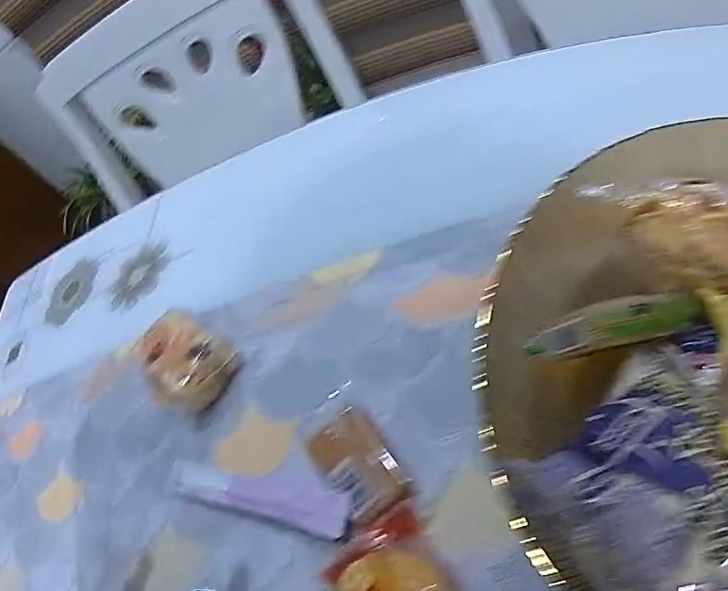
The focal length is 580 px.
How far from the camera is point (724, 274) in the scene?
0.641 ft

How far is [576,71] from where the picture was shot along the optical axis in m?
0.437

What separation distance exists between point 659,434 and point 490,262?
0.194 m

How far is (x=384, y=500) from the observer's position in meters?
0.264

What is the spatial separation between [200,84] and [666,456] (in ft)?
2.176

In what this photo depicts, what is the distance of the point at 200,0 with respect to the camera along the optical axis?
58.8 centimetres

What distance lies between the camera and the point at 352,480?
0.279 metres

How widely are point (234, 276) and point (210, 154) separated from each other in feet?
1.078

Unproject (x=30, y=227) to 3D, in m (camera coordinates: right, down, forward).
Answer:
(-1.045, -0.278, 1.629)

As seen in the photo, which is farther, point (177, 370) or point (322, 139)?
point (322, 139)

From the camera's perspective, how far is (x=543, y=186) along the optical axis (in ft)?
1.218

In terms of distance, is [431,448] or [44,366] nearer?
[431,448]

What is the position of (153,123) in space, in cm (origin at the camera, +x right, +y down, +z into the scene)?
(-26.8, -23.8, 70.2)

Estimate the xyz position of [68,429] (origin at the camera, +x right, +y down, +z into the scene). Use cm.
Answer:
(-24.5, 9.8, 42.4)

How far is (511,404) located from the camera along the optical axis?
216 mm

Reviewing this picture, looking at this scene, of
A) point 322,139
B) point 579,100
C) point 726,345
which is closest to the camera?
point 726,345

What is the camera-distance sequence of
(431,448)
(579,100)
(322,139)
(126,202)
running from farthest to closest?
(126,202) → (322,139) → (579,100) → (431,448)

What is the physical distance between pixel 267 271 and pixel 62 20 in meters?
1.558

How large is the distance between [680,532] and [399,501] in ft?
0.499

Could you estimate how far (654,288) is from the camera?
8.47 inches

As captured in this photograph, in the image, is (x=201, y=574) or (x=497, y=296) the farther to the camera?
(x=201, y=574)

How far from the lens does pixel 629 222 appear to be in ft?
0.726

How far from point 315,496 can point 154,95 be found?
0.580 m
